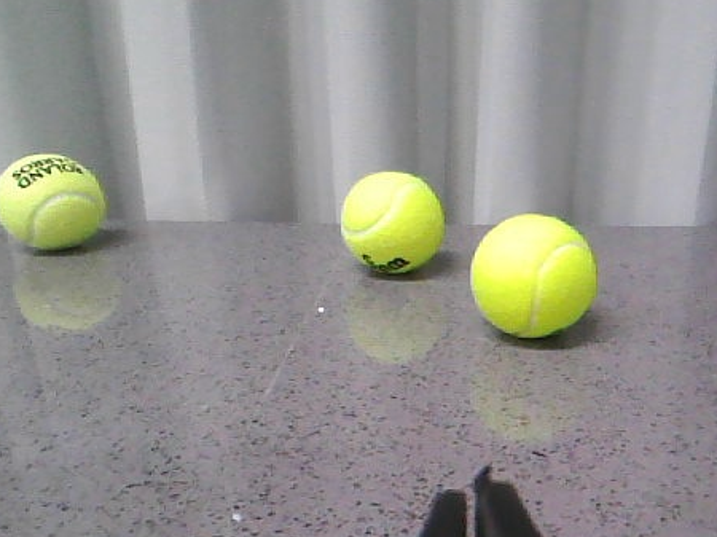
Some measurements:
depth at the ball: 39.5 centimetres
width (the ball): 6.6 centimetres
